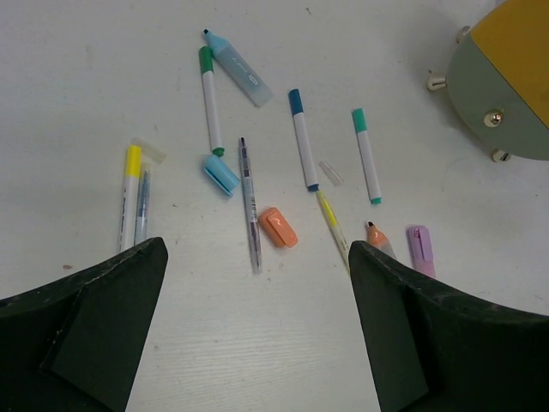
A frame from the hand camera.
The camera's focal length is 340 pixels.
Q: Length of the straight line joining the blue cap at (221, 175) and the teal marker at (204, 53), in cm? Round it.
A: It's about 14 cm.
